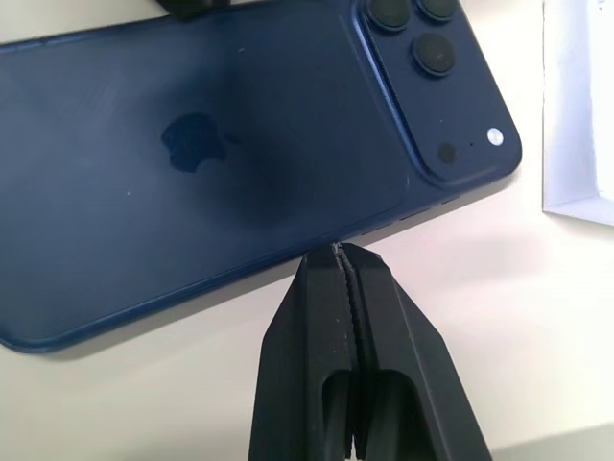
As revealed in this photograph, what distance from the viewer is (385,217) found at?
0.11 m

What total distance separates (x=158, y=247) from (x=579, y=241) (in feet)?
0.43

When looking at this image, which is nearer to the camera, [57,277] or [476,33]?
[57,277]

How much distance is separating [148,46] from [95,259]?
6.0cm

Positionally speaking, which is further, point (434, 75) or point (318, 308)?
point (434, 75)

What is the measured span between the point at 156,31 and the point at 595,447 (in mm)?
174

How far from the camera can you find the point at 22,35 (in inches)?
4.06

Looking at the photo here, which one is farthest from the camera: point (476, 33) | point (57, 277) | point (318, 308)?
point (476, 33)

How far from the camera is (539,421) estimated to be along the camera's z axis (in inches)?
4.28

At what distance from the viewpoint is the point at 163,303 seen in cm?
9.4

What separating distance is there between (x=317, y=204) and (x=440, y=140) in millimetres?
46

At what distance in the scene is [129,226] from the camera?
0.10 metres

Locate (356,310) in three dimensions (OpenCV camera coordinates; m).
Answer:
(0.010, 0.015, 0.069)

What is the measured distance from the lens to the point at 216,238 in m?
0.10

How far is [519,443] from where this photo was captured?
106 mm

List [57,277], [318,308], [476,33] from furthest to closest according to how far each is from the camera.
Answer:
[476,33], [57,277], [318,308]

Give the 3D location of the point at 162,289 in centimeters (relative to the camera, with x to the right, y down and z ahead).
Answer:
(-3.5, 1.5, 9.5)

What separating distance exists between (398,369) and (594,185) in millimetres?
116

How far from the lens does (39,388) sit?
8.8 centimetres

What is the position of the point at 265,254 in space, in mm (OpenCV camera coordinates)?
(-10, 7, 100)

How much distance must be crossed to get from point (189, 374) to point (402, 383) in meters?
0.06

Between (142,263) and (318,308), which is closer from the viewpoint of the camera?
(318,308)

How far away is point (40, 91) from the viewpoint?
0.321ft
